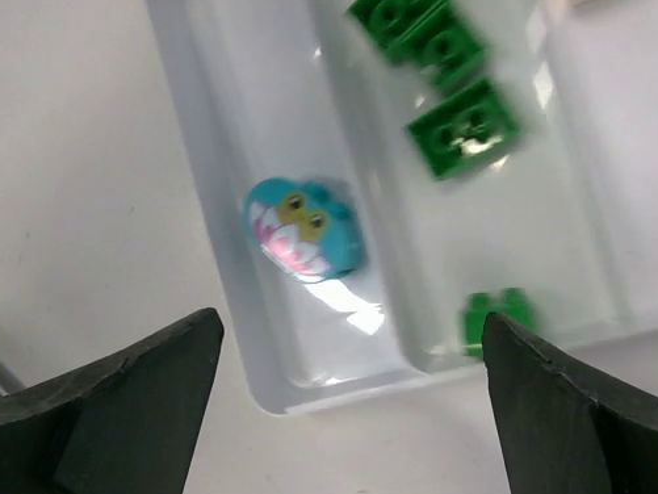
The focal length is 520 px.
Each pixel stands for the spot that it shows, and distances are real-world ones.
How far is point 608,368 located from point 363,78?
0.652ft

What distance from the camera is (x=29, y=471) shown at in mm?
70

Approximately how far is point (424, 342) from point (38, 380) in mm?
275

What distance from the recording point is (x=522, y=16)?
0.255m

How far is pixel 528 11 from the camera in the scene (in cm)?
25.3

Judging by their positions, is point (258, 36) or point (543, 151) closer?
point (543, 151)

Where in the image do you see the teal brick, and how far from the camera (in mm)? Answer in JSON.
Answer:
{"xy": [302, 227], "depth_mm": 265}

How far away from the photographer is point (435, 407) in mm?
277

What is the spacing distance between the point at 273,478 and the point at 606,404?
0.888 feet

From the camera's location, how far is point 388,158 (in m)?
0.279

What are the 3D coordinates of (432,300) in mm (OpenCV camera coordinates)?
(56, 28, 272)

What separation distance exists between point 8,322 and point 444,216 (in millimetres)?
315

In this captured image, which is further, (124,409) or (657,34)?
(657,34)

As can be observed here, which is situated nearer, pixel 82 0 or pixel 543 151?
pixel 543 151

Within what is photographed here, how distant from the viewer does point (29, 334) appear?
14.64 inches

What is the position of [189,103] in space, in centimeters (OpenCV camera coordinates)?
(-7.7, -8.0, 29.4)

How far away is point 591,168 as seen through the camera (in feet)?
0.802

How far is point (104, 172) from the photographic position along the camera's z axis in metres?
0.348
